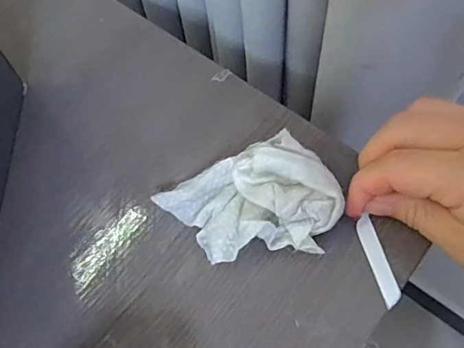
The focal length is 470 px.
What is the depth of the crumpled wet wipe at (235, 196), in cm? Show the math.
Opposite edges: (199, 245), (333, 174)
True span: about 7.9 cm
Span in the image = sqrt((333 - 199)^2 + (245 - 174)^2) = 152 px
Depth = focal length * true span / span in the image = 470 * 7.9 / 152 = 24.4 cm
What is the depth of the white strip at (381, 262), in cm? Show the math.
Opposite edges: (360, 216), (395, 304)
True span: about 5.0 cm
Span in the image = sqrt((395 - 360)^2 + (304 - 216)^2) = 95 px
Depth = focal length * true span / span in the image = 470 * 5.0 / 95 = 24.7 cm
